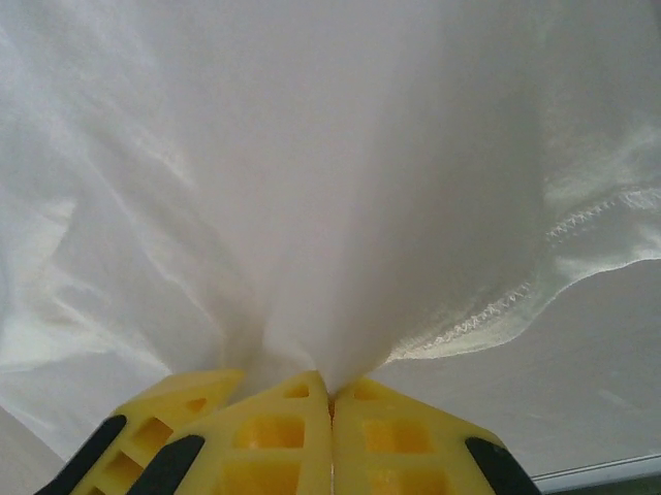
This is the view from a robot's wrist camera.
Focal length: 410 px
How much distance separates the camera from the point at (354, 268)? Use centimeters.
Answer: About 13.7 cm.
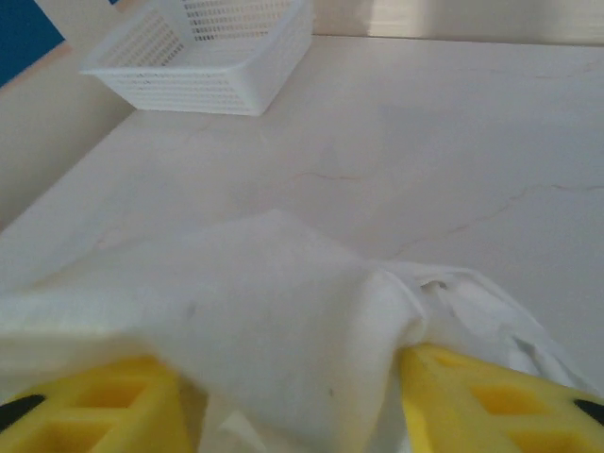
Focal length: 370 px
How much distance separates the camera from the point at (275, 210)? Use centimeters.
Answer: About 40.7 cm.
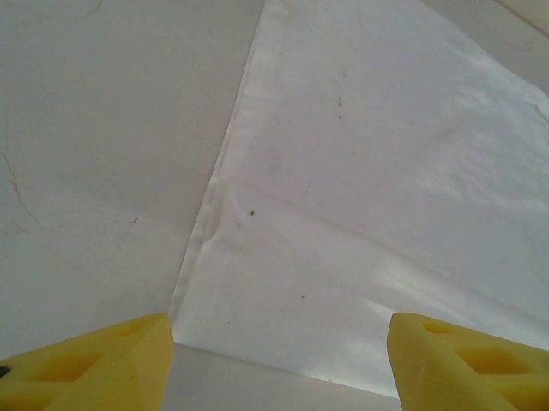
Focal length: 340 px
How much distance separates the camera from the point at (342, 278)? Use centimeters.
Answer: About 24.3 cm.
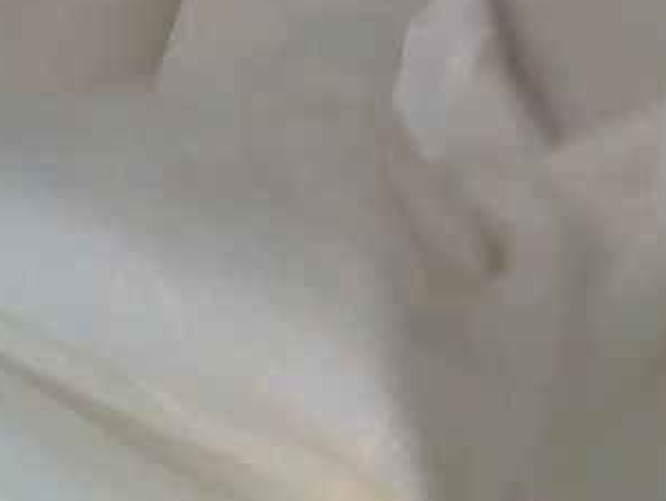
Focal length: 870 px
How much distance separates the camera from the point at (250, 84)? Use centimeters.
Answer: About 56.3 cm.
